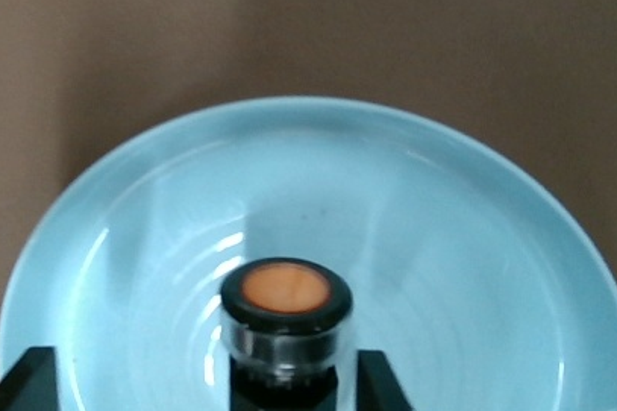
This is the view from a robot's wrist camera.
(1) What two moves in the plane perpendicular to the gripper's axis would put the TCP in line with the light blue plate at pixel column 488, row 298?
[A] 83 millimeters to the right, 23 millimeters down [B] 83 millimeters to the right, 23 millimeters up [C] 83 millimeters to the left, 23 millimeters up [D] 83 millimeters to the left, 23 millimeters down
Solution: B
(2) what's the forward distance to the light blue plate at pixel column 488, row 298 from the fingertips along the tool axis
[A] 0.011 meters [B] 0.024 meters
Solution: A
